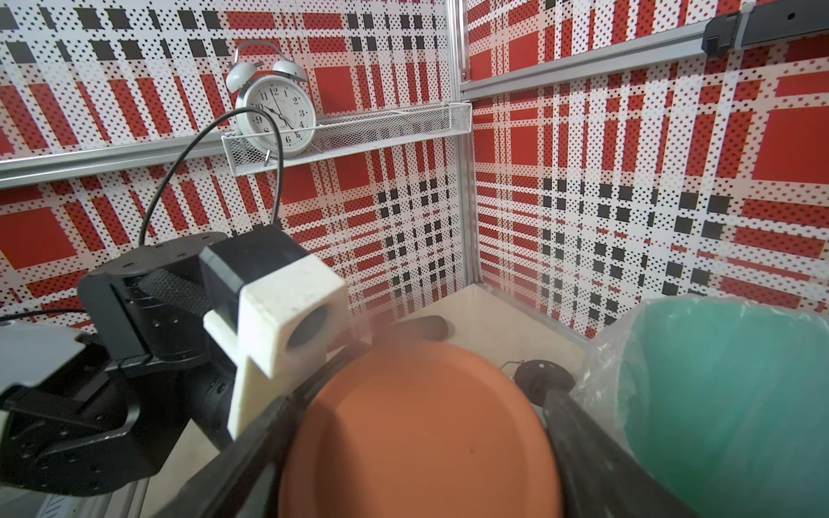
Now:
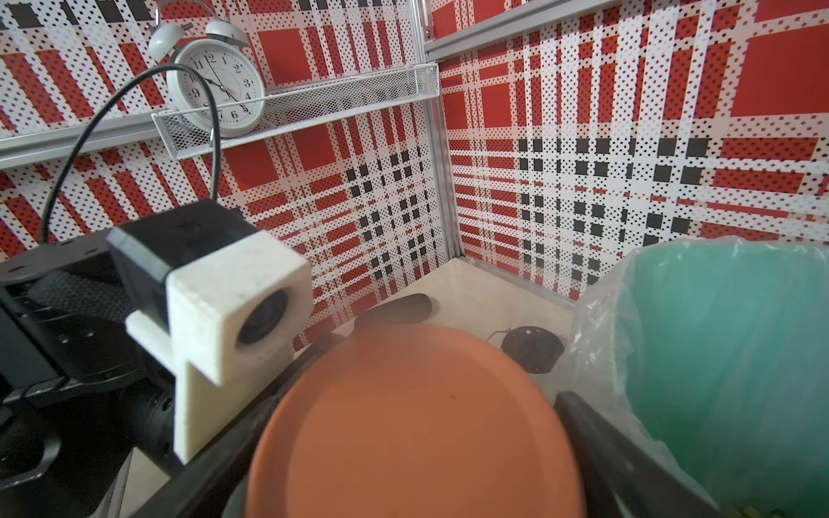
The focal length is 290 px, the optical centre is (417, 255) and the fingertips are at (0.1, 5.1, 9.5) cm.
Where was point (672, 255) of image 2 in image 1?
[682, 309]
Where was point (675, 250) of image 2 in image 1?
[685, 304]
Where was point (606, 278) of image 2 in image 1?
[619, 323]
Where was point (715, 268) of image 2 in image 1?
[722, 326]
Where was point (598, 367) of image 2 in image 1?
[602, 405]
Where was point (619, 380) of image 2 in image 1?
[620, 418]
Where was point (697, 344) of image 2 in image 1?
[705, 397]
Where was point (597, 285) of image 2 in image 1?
[611, 328]
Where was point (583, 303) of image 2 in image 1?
[594, 344]
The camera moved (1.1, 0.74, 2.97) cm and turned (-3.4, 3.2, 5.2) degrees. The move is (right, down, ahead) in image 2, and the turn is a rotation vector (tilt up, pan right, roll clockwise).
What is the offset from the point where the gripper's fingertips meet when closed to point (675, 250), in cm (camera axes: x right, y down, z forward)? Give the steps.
Same point in image 1: (685, 304)
Lens distortion: small
Corrected for the turn = (685, 304) rotated by (3.4, -3.2, -5.2) degrees = (657, 262)
Shift in x = 657 - 675 = -18 px
Pixels from centre = 657 - 417 = 240 px
Depth = (focal length × move right - pixels from centre × move ahead) / shift = (290 × 1.1 - 240 × 2.97) / (-18) = (319 - 712.8) / (-18) = -393.8 / (-18) = 21.9 cm
Right of the camera = (x - centre x) × depth / focal length = (675 - 417) × 21.9 / 290 = 19.5 cm
Down from the camera = (y - centre y) × depth / focal length = (250 - 255) × 21.9 / 290 = -0.4 cm
From the fingertips = (right, down, depth) - fingertips = (19.5, -0.4, 21.9) - (0.1, 5.1, 9.5) = (19.4, -5.5, 12.4) cm
If I closed now, would that point be between the fingertips? no
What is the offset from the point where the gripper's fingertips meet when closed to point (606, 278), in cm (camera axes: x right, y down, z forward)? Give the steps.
Same point in image 1: (619, 323)
Lens distortion: small
Corrected for the turn = (619, 323) rotated by (3.4, -3.2, -5.2) degrees = (598, 286)
Shift in x = 598 - 606 = -8 px, too small to triangulate
Estimated depth ≈ 21.0 cm
Right of the camera = (x - centre x) × depth / focal length = (606 - 417) × 21.0 / 290 = 13.7 cm
Down from the camera = (y - centre y) × depth / focal length = (278 - 255) × 21.0 / 290 = 1.7 cm
From the fingertips = (right, down, depth) - fingertips = (13.7, 1.7, 21.0) - (0.1, 5.1, 9.5) = (13.6, -3.4, 11.5) cm
If I closed now, would that point be between the fingertips? no
